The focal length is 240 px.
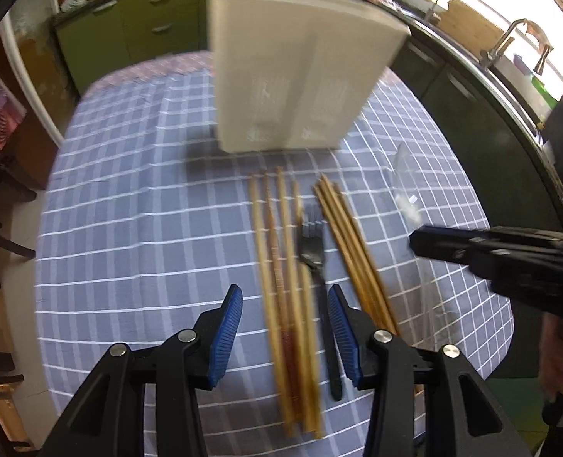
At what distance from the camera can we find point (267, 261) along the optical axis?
228 millimetres

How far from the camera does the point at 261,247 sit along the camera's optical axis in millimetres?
231

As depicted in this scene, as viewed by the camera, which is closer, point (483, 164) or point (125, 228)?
point (125, 228)

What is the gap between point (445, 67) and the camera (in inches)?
19.66

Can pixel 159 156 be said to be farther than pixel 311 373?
Yes

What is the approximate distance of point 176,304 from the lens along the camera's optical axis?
19.7 centimetres

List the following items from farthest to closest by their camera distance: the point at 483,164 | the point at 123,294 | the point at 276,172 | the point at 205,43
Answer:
1. the point at 205,43
2. the point at 483,164
3. the point at 276,172
4. the point at 123,294

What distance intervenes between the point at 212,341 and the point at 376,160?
0.998ft

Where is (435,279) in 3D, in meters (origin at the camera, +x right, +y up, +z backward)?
(0.195, -0.065, -0.251)

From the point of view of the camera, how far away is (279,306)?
0.213 metres

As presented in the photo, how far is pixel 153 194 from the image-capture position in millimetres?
232

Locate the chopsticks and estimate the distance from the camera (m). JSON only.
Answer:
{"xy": [282, 289], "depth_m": 0.219}

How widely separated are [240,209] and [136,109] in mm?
238

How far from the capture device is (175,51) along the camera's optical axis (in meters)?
1.139

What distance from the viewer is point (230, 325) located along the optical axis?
0.098 metres

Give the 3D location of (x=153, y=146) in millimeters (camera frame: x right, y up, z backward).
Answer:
(-160, 103, -253)

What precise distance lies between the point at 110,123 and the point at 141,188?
5.83 inches

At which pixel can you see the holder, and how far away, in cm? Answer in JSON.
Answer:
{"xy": [294, 65], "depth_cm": 16.9}

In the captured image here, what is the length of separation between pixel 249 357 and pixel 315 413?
0.087m
